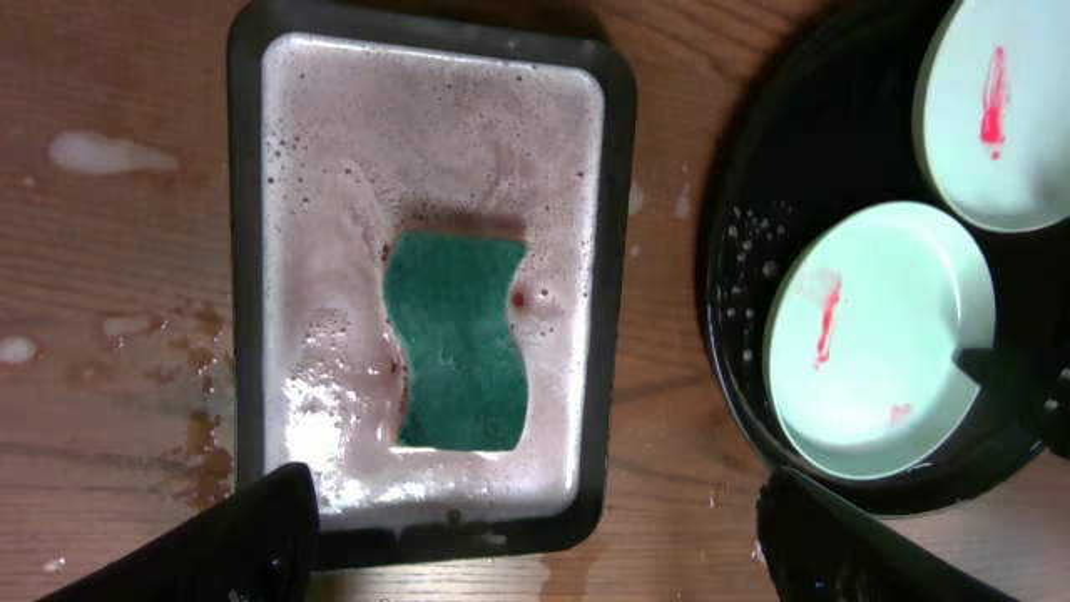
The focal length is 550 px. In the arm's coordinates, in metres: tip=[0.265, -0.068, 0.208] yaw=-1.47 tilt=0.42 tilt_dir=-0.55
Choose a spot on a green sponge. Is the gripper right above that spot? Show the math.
Green sponge: at (452, 270)
Where the gripper would land: (440, 322)
Error right in the picture ~ 0.006 m
Error up in the picture ~ 0.027 m
Picture right, in the arm's axes = (cos(yaw), sin(yaw)) = (cos(-1.47), sin(-1.47)) = (0.101, -0.995)
Picture up, in the arm's axes = (-sin(yaw), cos(yaw)) = (0.995, 0.101)
Move = error right * picture right + error up * picture up = 0.006 * (0.101, -0.995) + 0.027 * (0.995, 0.101) = (0.027, -0.003) m
New position = tip + move = (0.265, -0.068) + (0.027, -0.003) = (0.292, -0.071) m
Distance to move = sqrt(0.027**2 + (-0.003)**2) = 0.027 m
Lined up (within 0.02 m)? 0.027 >= 0.02, so no
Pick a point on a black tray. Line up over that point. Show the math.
Black tray: at (452, 540)
Where the gripper would land: (440, 322)
Error right in the picture ~ 0.006 m
Error up in the picture ~ -0.124 m
Picture right, in the arm's axes = (cos(yaw), sin(yaw)) = (cos(-1.47), sin(-1.47)) = (0.101, -0.995)
Picture up, in the arm's axes = (-sin(yaw), cos(yaw)) = (0.995, 0.101)
Move = error right * picture right + error up * picture up = 0.006 * (0.101, -0.995) + (-0.124) * (0.995, 0.101) = (-0.123, -0.018) m
New position = tip + move = (0.265, -0.068) + (-0.123, -0.018) = (0.142, -0.086) m
Distance to move = sqrt((-0.123)**2 + (-0.018)**2) = 0.124 m
Lined up before the move (within 0.02 m)? 0.124 >= 0.02, so no
